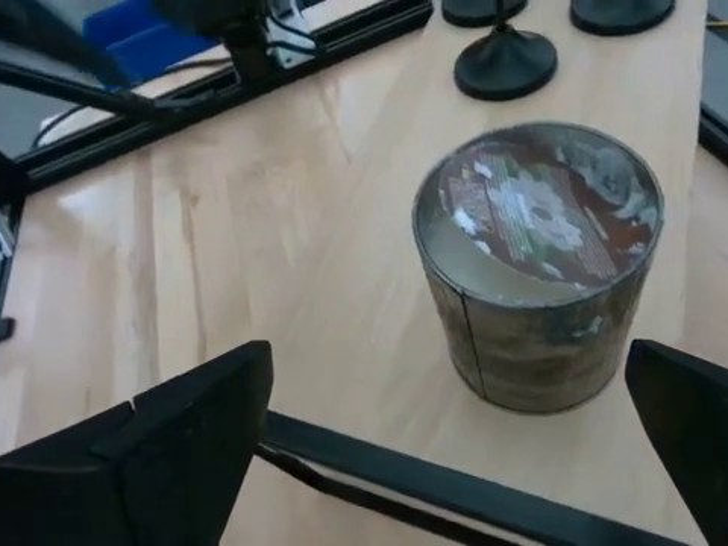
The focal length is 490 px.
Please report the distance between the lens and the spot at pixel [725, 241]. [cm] ~37 centimetres
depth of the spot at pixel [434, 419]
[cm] ~21 centimetres
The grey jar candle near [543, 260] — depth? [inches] ~5 inches
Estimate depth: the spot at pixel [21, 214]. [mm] ~685 millimetres
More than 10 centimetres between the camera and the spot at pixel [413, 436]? Yes
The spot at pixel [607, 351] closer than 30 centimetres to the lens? Yes
